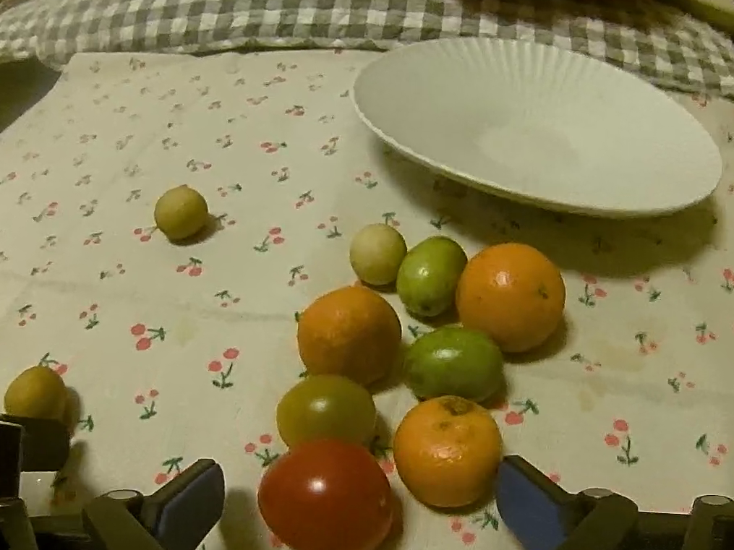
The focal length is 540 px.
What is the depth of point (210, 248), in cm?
25.4
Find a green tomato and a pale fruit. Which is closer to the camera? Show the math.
Green tomato: pixel (326, 410), depth ≈ 16.4 cm
Pale fruit: pixel (377, 255), depth ≈ 22.0 cm
Compare the depths: 16.4 < 22.0
Answer: green tomato
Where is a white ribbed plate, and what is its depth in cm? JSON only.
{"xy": [614, 185], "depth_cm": 26.5}
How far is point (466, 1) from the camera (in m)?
0.388
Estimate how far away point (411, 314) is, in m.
0.219
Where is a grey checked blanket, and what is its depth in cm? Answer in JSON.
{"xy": [252, 4], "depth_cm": 40.6}
